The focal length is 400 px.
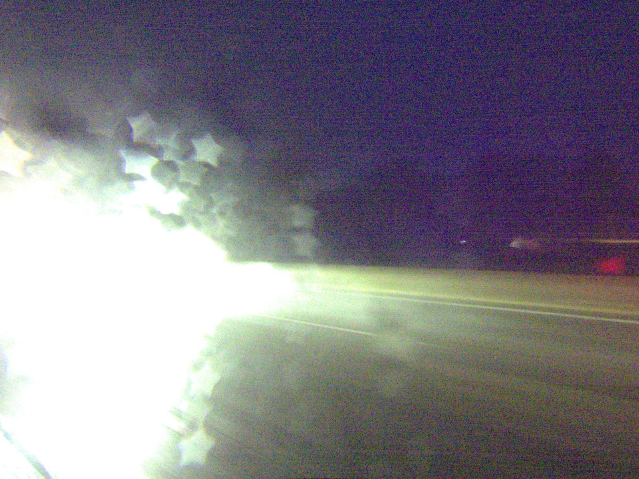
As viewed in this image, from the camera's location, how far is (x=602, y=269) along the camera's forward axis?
33.6ft

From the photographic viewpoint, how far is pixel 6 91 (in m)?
1.16

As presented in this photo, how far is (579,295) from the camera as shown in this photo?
9.07 meters

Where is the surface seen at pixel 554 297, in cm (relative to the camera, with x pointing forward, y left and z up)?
(938, -560, -134)

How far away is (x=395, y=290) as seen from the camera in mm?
12207

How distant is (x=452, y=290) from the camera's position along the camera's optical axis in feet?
36.3

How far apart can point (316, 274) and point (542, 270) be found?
754 centimetres

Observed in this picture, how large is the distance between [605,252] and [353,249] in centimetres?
3514

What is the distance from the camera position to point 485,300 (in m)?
10.4

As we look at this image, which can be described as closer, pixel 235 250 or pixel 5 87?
pixel 5 87

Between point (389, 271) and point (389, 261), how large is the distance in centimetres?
47

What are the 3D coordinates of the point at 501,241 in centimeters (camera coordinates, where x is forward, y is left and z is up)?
(4580, -2114, -19)

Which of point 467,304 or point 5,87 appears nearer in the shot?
point 5,87

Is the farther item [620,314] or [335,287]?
[335,287]

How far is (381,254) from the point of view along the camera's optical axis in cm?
1293

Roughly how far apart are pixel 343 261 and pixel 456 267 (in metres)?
4.10

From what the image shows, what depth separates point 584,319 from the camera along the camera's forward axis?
760 cm

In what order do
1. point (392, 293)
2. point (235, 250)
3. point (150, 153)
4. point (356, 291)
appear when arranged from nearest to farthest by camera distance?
point (150, 153) → point (392, 293) → point (356, 291) → point (235, 250)

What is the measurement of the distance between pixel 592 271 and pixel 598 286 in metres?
0.78

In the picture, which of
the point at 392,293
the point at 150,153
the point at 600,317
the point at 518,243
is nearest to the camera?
the point at 150,153

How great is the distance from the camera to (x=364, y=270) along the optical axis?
1324 centimetres

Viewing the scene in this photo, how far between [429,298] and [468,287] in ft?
4.27

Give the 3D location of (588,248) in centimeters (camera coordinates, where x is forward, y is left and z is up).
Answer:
(3853, -2636, -85)
